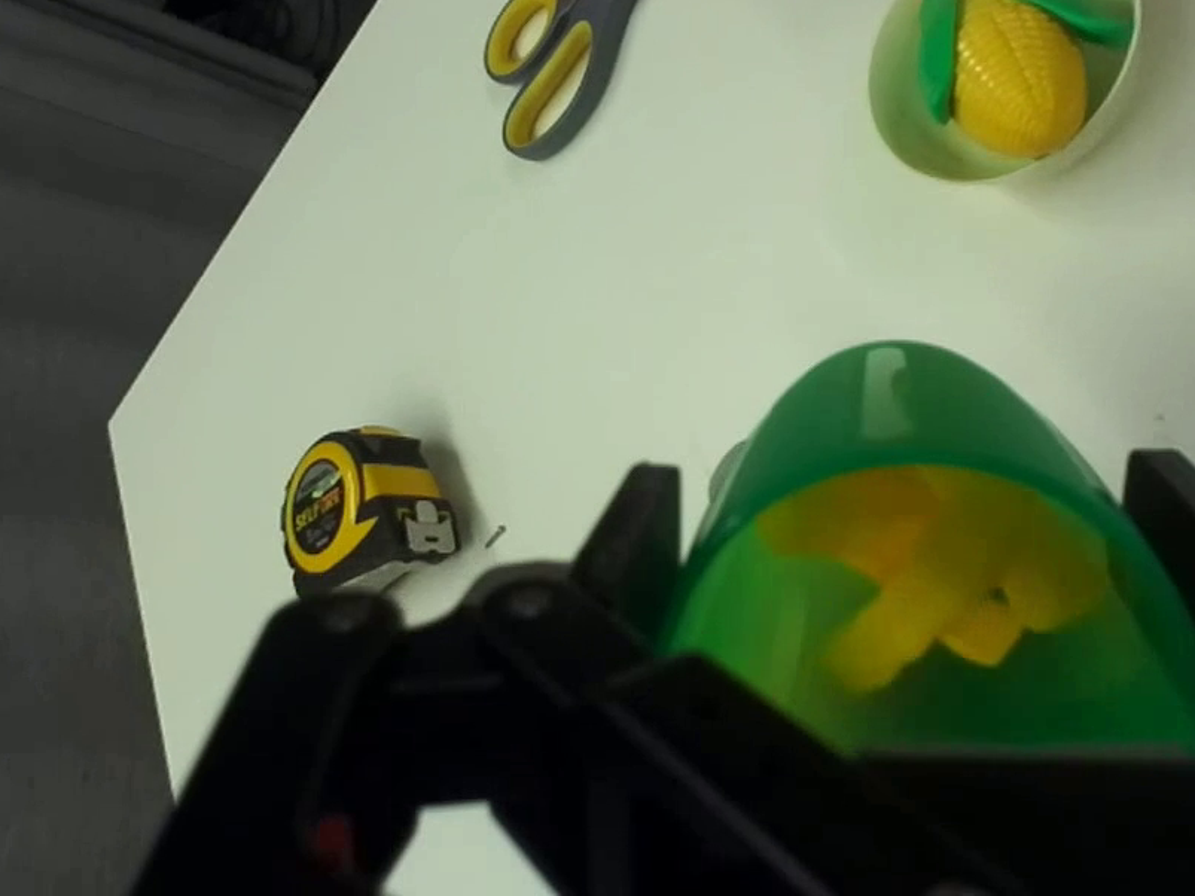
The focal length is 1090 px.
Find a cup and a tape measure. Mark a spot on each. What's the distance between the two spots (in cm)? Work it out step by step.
Cup: at (893, 405), depth ≈ 15.5 cm
Tape measure: at (366, 506), depth ≈ 45.4 cm
Gap in the image plane ≈ 17.0 cm
Depth gap = 45.4 - 15.5 = 29.9 cm
Straight-line distance = √(gap in the image plane² + depth gap²) = √(17.0² + 29.9²) = 34.4 cm
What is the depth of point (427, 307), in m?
0.535
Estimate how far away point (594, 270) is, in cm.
45.8
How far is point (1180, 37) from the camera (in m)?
0.311
